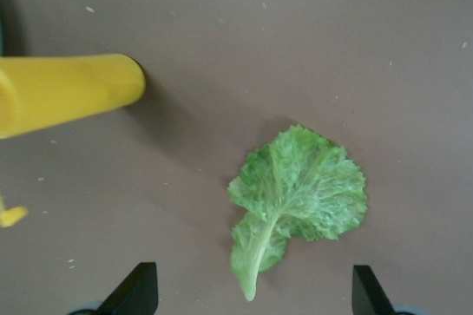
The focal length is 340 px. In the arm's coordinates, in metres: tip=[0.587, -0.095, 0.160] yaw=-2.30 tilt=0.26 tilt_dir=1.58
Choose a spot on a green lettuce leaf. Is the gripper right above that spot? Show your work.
Green lettuce leaf: pixel (298, 187)
Spot straight below the gripper: (295, 173)
Error right in the image ≈ 0.002 m
Error up in the image ≈ -0.013 m
Image right, in the arm's axes = (cos(yaw), sin(yaw)) = (cos(-2.30), sin(-2.30)) = (-0.666, -0.746)
Image up, in the arm's axes = (-sin(yaw), cos(yaw)) = (0.746, -0.666)
Move = error right · image right + error up · image up = 0.002 · (-0.666, -0.746) + (-0.013) · (0.746, -0.666) = (-0.011, 0.007) m
New position = tip + move = (0.587, -0.095) + (-0.011, 0.007) = (0.576, -0.088) m
Length of the move = √((-0.011)² + 0.007²) = 0.013 m
Lined up (within 0.02 m)? 0.013 < 0.02, so yes
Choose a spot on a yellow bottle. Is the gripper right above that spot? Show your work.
Yellow bottle: pixel (45, 91)
Spot straight below the gripper: (295, 173)
Error right in the image ≈ -0.151 m
Error up in the image ≈ 0.081 m
Image right, in the arm's axes = (cos(yaw), sin(yaw)) = (cos(-2.30), sin(-2.30)) = (-0.666, -0.746)
Image up, in the arm's axes = (-sin(yaw), cos(yaw)) = (0.746, -0.666)
Move = error right · image right + error up · image up = -0.151 · (-0.666, -0.746) + 0.081 · (0.746, -0.666) = (0.161, 0.059) m
New position = tip + move = (0.587, -0.095) + (0.161, 0.059) = (0.748, -0.036) m
Length of the move = √(0.161² + 0.059²) = 0.171 m
Lined up (within 0.02 m)? 0.171 ≥ 0.02, so no
